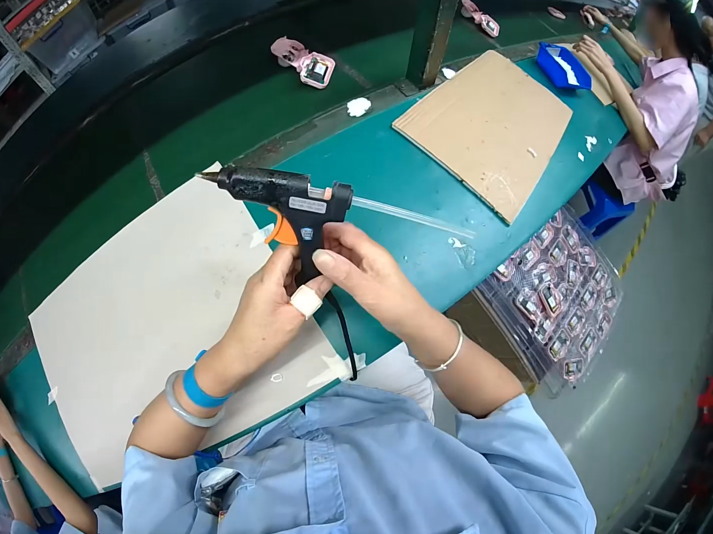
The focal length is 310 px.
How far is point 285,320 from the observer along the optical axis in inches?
9.88

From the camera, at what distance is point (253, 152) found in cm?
43.0

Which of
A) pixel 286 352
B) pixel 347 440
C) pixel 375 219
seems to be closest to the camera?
pixel 347 440

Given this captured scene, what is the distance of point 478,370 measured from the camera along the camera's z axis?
302 millimetres

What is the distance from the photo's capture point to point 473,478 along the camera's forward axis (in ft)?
0.654

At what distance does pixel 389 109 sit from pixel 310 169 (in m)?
0.175

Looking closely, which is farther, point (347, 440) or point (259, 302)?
point (347, 440)

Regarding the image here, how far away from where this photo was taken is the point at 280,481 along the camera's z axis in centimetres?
21.4

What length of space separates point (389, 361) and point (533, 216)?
34.4 cm

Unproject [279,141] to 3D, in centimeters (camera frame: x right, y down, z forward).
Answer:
(-11.7, -19.6, 43.9)

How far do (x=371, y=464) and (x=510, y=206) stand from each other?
398 millimetres

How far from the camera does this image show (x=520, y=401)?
0.293 meters

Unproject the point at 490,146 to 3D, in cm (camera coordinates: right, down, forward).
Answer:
(22.8, -19.6, 44.9)

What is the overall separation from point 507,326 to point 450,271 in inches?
16.96

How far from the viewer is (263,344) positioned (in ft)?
0.796

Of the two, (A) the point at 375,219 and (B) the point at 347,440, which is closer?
(B) the point at 347,440

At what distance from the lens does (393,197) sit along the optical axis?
0.420m

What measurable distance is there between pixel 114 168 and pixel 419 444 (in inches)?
25.50

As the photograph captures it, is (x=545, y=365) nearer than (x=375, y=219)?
No

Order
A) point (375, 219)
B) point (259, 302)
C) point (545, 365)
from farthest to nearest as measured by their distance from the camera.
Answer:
point (545, 365) > point (375, 219) > point (259, 302)

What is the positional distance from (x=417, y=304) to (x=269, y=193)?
0.528 ft

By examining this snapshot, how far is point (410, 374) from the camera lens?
52.1 centimetres

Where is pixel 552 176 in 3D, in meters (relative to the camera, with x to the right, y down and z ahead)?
(0.355, -0.156, 0.448)
